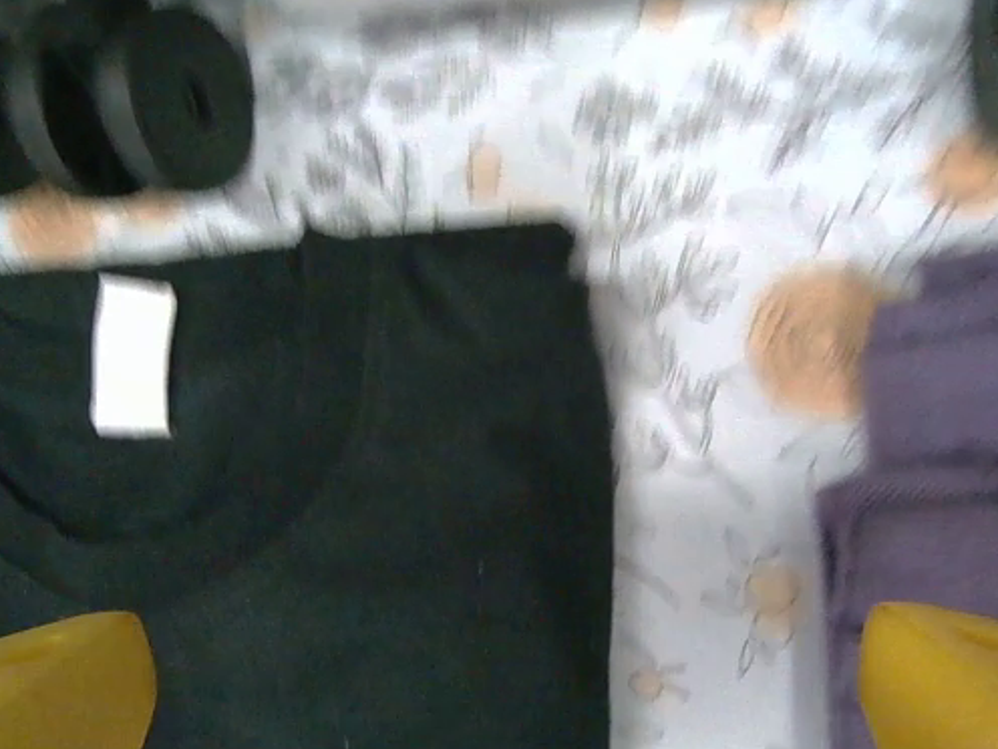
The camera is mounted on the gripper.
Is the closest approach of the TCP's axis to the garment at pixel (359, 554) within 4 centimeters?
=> no
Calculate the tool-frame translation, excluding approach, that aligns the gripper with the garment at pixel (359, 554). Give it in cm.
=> 3.9 centimeters to the left, 7.4 centimeters down
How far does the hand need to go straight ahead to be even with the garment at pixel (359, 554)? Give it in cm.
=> 10.6 centimeters
